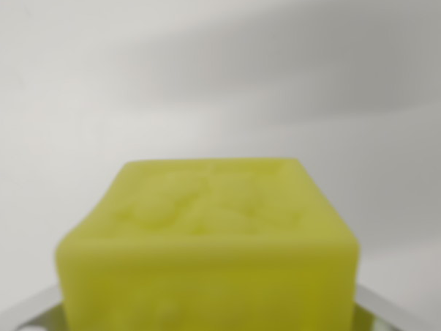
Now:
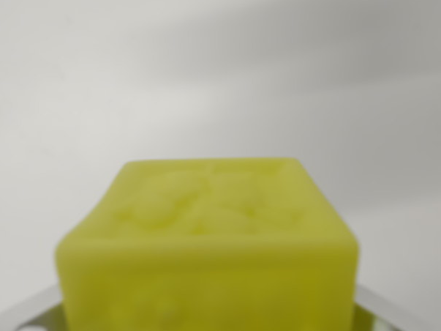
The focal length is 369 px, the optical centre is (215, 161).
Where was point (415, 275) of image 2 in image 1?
out of view
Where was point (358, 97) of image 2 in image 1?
[392, 109]
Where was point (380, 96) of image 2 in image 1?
[420, 107]
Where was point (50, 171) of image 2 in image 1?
[11, 199]
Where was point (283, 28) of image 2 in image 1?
[299, 22]
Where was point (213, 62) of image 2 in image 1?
[211, 65]
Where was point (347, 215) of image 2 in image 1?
[375, 252]
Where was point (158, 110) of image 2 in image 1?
[142, 125]
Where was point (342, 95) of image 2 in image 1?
[372, 106]
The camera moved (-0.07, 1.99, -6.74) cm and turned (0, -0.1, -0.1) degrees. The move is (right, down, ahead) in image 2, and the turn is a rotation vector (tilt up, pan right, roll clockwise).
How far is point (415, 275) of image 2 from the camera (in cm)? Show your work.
Same point in image 1: out of view, so can't triangulate
Estimated depth: about 39.0 cm
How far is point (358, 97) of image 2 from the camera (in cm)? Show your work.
Same point in image 1: (392, 109)
Lens distortion: small
Without the rotation = (392, 109) rotated by (0, 0.1, 0.1) degrees = (393, 109)
Disparity in x = 393 - 358 = 35 px
Pixels from centre = 393 - 215 = 178 px
Depth = (focal length * move right - pixels from centre * move ahead) / disparity = (369 * (-0.07) - 178 * (-6.74)) / 35 = (-25.83 - (-1199.72)) / 35 = 1173.89 / 35 = 33.5 cm
